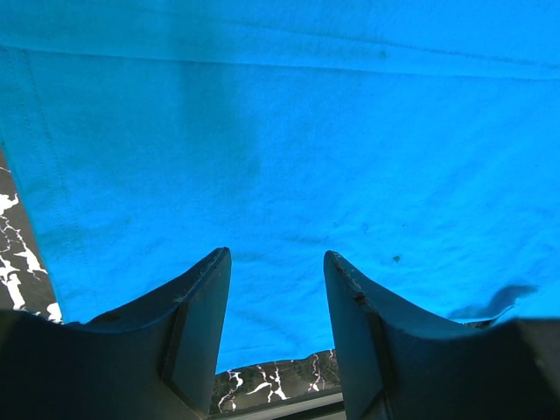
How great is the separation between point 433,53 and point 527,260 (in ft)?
0.759

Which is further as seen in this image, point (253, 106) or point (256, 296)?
point (256, 296)

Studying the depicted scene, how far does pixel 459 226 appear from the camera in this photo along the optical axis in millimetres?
278

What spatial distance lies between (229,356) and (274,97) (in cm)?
20.8

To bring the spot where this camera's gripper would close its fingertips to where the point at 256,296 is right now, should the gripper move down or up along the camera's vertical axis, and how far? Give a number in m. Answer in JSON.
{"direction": "down", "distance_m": 0.044}

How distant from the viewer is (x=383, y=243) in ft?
0.874

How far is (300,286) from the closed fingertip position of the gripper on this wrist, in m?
0.124

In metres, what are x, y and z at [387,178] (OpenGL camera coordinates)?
(0.074, 0.024, -0.239)

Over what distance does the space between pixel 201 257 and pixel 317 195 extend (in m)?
0.089

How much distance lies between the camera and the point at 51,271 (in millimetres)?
208

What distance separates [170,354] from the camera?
7.1 cm

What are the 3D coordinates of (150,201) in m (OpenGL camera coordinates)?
(-0.078, 0.007, -0.204)

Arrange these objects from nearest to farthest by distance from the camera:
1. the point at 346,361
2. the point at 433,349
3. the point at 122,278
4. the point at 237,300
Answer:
1. the point at 433,349
2. the point at 346,361
3. the point at 122,278
4. the point at 237,300

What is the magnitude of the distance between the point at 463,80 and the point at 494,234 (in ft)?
0.481

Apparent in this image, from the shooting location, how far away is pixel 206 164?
0.202 metres

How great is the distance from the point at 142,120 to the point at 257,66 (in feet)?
0.224

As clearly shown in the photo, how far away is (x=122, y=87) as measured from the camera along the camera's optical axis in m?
0.172

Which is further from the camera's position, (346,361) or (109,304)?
(109,304)

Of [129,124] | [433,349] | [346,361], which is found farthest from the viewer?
[129,124]

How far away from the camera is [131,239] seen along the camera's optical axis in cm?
21.2

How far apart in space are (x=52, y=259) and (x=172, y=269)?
0.071 meters

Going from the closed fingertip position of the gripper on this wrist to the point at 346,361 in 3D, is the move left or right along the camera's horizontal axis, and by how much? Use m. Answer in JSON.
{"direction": "right", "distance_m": 0.021}

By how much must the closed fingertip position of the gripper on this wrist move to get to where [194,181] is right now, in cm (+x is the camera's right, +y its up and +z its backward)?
(-5.0, 3.8, -5.6)

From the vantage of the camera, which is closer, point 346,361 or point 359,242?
point 346,361

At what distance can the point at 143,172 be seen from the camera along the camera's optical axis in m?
0.195

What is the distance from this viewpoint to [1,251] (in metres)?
0.196

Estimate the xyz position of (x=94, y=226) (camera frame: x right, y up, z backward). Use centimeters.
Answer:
(-11.1, -0.8, -20.2)
